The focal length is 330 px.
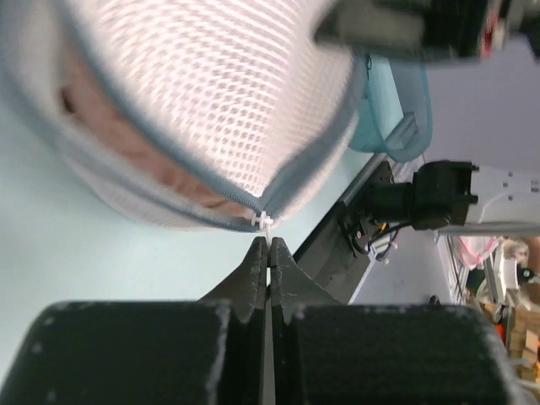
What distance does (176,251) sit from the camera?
26.9cm

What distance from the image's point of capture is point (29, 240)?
7.63 inches

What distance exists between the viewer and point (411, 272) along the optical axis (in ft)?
2.16

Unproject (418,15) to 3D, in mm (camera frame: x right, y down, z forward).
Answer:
(82, -106, 183)

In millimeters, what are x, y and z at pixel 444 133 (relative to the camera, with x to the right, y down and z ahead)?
(374, -156, 714)

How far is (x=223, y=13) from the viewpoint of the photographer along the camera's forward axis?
13.2 centimetres

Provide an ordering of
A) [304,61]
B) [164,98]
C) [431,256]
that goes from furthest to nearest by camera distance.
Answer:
[431,256]
[304,61]
[164,98]

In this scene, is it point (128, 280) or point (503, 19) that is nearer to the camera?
point (503, 19)

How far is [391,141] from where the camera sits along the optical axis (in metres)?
0.62

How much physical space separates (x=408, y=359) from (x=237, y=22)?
14.0cm

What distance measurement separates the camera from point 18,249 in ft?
0.62

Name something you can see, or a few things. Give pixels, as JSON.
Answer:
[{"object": "bra", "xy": [139, 156]}]

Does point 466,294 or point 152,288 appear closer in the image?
point 152,288

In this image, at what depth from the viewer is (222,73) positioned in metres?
0.13

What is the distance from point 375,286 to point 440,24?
429 millimetres

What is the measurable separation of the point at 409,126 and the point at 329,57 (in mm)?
545

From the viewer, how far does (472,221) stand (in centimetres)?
42.4

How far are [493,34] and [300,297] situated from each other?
7.24 inches
